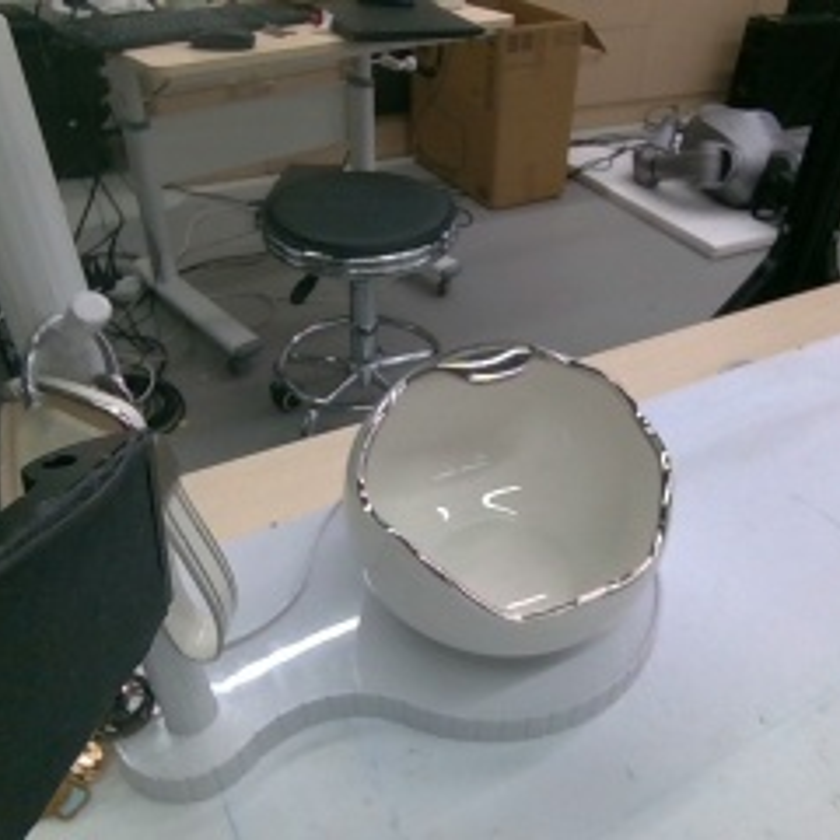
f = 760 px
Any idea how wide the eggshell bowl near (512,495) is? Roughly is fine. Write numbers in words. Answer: thirteen centimetres
